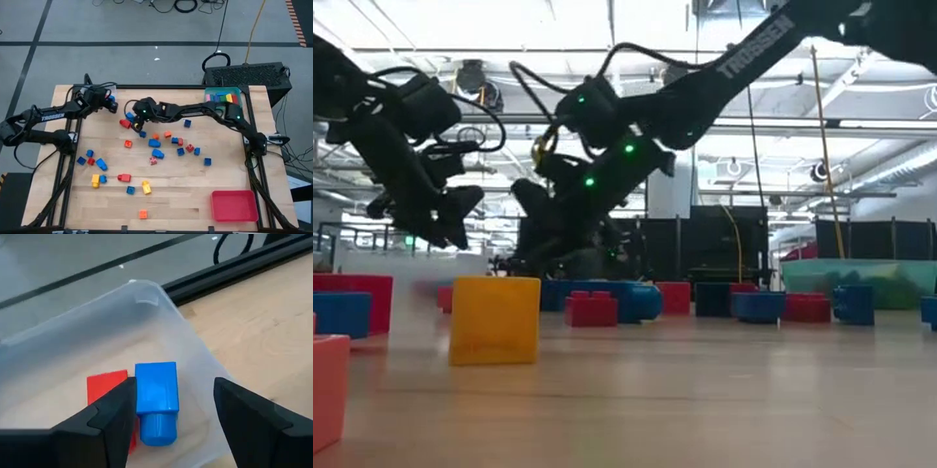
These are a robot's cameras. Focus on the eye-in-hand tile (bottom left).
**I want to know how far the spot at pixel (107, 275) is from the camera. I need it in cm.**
151.1 cm

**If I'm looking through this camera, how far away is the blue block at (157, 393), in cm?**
14.9 cm

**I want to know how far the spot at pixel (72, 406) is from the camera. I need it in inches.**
7.1 in

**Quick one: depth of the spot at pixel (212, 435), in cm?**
16.5 cm

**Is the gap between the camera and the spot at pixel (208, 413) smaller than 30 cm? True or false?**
true

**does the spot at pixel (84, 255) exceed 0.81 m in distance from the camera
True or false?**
true

